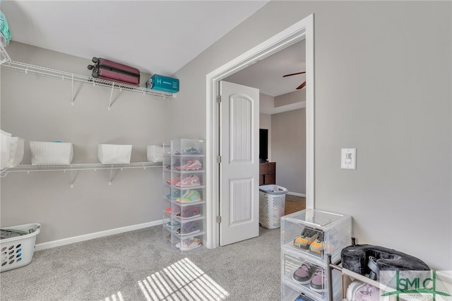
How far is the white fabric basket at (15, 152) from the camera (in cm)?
177.7
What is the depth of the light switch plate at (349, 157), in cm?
120.8
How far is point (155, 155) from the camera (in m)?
2.949
